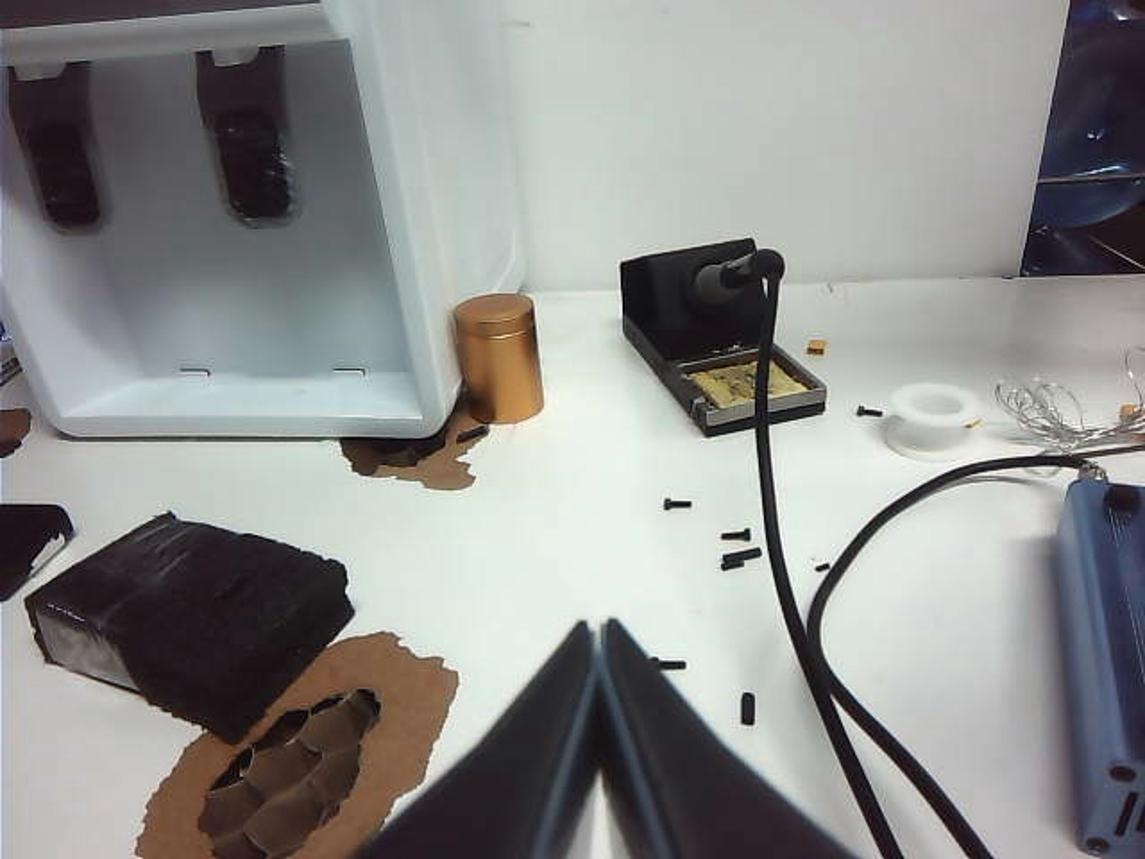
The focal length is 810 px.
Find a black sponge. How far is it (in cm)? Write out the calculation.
Pixel: (197, 616)
Opposite edges: (147, 699), (224, 529)
Size in the image = √((224 − 147)² + (699 − 529)²) = 187 px
Actual size ≈ 7.0 cm
Depth = focal length × actual size ÷ size in the image = 810 × 7.0 ÷ 187 = 30.3 cm
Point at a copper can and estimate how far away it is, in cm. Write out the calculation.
Pixel: (498, 353)
Opposite edges: (492, 296), (506, 422)
Size in the image = √((506 − 492)² + (422 − 296)²) = 127 px
Actual size ≈ 7.3 cm
Depth = focal length × actual size ÷ size in the image = 810 × 7.3 ÷ 127 = 46.6 cm
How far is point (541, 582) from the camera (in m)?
0.353
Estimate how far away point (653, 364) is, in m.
0.514
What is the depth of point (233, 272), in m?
0.468
